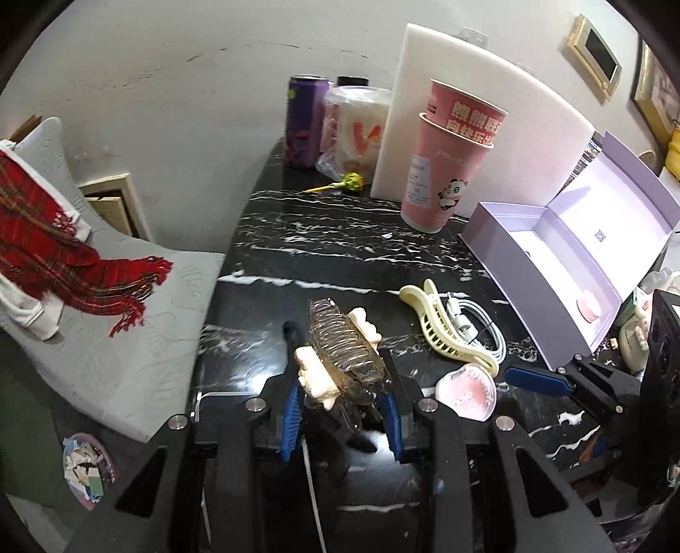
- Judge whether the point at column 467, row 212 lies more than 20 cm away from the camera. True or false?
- true
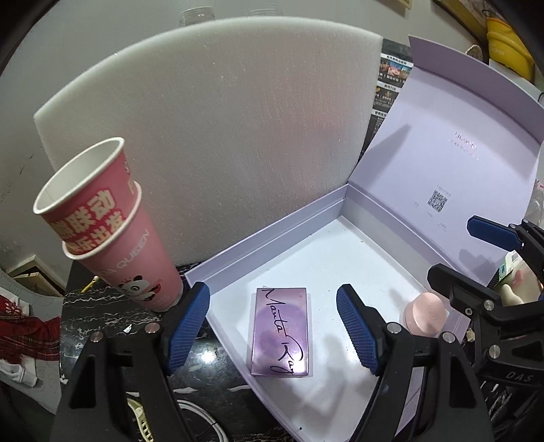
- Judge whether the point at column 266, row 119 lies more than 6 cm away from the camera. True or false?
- true
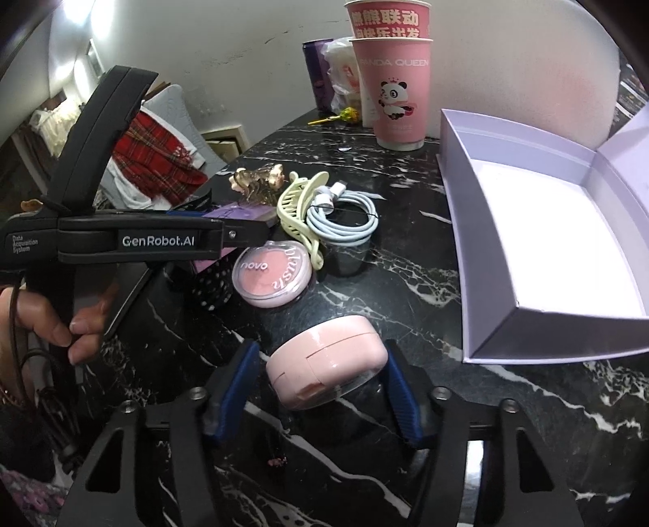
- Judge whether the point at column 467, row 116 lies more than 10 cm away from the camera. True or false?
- true
